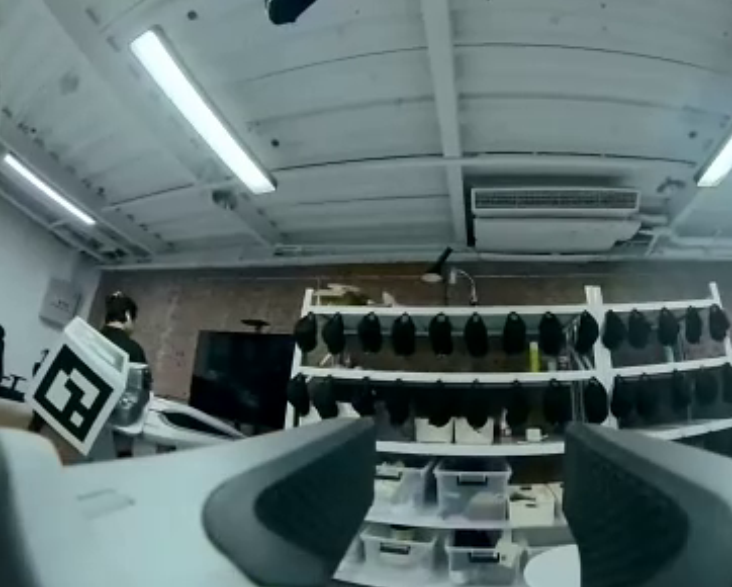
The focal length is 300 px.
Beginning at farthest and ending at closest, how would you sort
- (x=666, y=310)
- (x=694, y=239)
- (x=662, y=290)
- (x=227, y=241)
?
(x=227, y=241) → (x=662, y=290) → (x=694, y=239) → (x=666, y=310)

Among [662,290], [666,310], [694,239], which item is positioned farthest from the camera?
[662,290]

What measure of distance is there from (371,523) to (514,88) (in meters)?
2.69

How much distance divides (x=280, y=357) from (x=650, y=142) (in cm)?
306.1

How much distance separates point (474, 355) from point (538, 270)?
3.834 feet

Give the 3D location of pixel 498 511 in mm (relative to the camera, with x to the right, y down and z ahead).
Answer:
(622, 1193, 1342)

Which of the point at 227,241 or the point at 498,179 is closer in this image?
the point at 498,179

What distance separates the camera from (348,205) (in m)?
2.74

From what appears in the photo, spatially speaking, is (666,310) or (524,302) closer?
(666,310)

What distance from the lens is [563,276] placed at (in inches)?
86.21

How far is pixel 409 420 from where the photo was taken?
5.936 feet

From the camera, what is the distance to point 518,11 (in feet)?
3.04

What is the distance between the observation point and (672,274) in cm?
176.1

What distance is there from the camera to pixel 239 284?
11.419 ft

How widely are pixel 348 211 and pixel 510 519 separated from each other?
2637 mm

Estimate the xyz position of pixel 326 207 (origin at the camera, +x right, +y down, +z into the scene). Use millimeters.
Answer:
(-383, -783, 2839)

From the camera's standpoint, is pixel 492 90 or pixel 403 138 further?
pixel 403 138

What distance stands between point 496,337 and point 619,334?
3.279 feet

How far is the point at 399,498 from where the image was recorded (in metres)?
1.62

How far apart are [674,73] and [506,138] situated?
1.08 meters

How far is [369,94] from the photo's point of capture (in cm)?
159.4

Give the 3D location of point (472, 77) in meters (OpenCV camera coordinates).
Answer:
(0.492, -1.153, 1.325)

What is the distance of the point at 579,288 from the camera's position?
2095 millimetres
